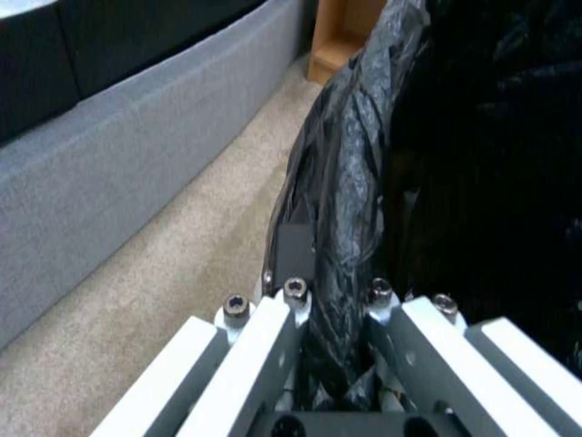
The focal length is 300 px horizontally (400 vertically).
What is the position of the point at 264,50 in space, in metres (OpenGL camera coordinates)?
(-0.064, 0.304, -0.727)

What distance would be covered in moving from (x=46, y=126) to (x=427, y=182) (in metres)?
0.415

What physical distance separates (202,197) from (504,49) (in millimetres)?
520

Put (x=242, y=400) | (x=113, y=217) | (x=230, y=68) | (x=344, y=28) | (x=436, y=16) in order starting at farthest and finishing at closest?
(x=344, y=28) → (x=230, y=68) → (x=113, y=217) → (x=436, y=16) → (x=242, y=400)

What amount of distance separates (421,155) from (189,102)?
0.424 m

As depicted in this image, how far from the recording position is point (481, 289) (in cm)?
25.0

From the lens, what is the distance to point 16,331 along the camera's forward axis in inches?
14.70

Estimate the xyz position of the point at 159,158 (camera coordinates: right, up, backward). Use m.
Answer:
(-0.218, 0.072, -0.494)

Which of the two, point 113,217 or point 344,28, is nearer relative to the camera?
point 113,217

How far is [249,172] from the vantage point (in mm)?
666

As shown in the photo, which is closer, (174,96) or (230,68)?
(174,96)

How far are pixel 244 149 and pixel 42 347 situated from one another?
46.1cm

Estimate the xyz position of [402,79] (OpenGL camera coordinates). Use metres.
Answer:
(0.045, 0.041, -0.119)

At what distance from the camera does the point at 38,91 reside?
1.075ft

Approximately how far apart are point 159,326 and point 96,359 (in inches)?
3.14

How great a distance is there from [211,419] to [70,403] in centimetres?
40.6

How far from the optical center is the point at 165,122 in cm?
47.8

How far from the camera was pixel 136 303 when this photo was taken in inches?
17.32

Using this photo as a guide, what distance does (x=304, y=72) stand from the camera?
39.47 inches

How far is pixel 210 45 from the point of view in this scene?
557 mm

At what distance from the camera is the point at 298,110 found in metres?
0.859

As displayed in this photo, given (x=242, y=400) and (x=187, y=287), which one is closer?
(x=242, y=400)

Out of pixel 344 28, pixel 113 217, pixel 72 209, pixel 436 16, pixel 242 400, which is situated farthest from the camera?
pixel 344 28
